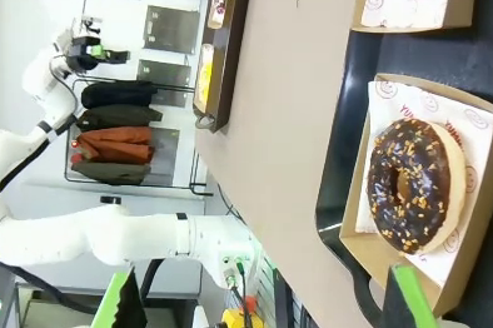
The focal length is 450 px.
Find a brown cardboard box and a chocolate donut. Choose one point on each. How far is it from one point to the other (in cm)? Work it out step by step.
Brown cardboard box: pixel (372, 252), depth ≈ 34.5 cm
Chocolate donut: pixel (417, 173), depth ≈ 28.3 cm
Offset in the image plane ≈ 6.7 cm
Depth offset = 34.5 - 28.3 = 6.2 cm
Total distance = sqrt(offset in the image plane^2 + depth offset^2) = sqrt(6.7^2 + 6.2^2) = 9.1 cm
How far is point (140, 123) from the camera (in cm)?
406.1
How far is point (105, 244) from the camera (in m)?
0.98
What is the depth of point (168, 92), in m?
4.21
